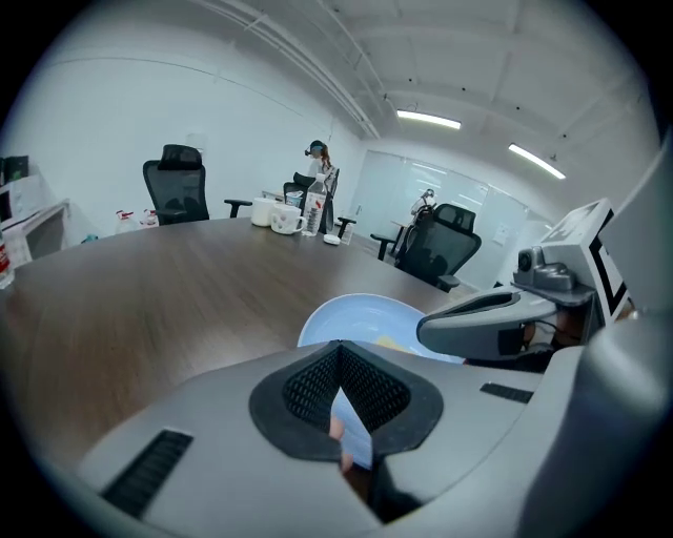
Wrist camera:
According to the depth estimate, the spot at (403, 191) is 4.17 meters from the camera.
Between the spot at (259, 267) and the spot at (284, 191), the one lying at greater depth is the spot at (284, 191).
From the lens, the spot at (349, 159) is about 4.13 meters away.
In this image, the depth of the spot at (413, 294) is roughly 0.40 meters.
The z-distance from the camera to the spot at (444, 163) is 3.57 meters.
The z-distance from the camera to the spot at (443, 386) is 0.05 meters.
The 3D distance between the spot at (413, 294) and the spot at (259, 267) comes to 0.39 meters.
